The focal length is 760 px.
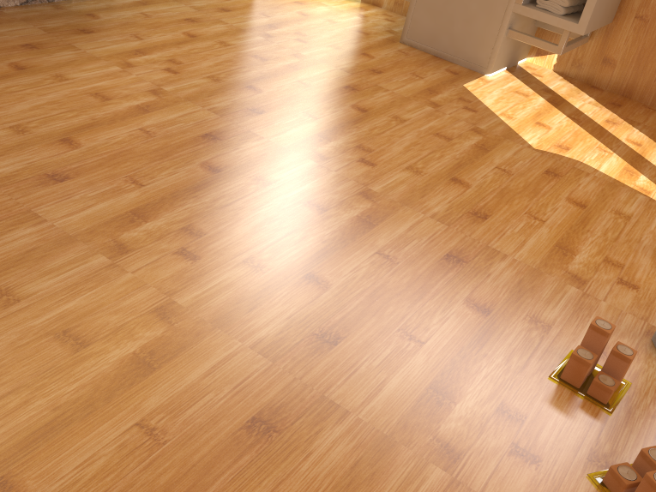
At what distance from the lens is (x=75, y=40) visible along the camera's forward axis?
2.74m

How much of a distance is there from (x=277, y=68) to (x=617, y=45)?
1717mm

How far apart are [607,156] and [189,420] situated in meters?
2.15

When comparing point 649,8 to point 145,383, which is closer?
point 145,383

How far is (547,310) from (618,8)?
2.26 metres

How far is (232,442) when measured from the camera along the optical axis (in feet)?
4.23

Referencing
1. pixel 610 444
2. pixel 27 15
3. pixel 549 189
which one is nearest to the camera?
pixel 610 444

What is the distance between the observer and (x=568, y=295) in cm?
195

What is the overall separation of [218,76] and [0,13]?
88cm

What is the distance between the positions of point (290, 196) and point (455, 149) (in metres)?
0.80

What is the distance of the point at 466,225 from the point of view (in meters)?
2.16

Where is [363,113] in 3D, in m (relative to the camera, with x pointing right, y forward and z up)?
(0.13, 2.74, 0.48)

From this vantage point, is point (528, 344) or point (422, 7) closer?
point (528, 344)

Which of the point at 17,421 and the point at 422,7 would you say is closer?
the point at 17,421

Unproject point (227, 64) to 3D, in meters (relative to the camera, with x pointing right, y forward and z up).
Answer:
(-0.38, 2.87, 0.69)

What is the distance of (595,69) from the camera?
3.70 m

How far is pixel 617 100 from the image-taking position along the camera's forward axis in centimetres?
359

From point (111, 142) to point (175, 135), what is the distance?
0.20 metres

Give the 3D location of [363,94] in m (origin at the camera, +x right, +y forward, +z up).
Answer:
(0.13, 2.91, 0.58)

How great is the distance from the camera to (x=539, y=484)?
1.37 meters

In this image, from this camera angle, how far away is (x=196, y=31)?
314cm

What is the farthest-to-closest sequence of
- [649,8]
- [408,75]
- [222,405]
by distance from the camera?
[649,8]
[408,75]
[222,405]

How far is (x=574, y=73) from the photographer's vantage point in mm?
3756
